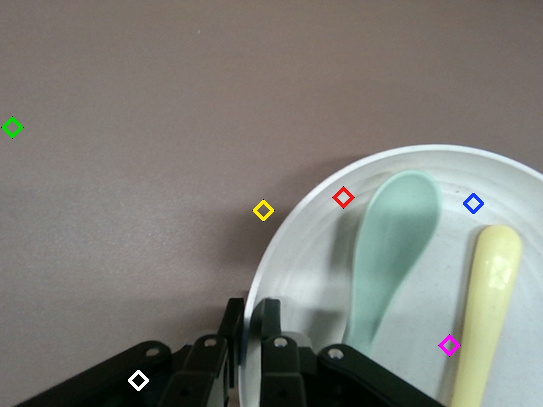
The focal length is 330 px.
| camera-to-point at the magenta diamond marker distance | 17.5 centimetres. |
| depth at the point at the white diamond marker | 10.1 centimetres. |
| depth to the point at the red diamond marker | 17.0 centimetres. |
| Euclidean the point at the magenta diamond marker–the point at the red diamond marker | 9.8 centimetres. |
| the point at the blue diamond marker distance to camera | 17.6 centimetres. |
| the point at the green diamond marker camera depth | 17.5 centimetres. |
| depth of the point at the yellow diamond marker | 17.7 centimetres. |
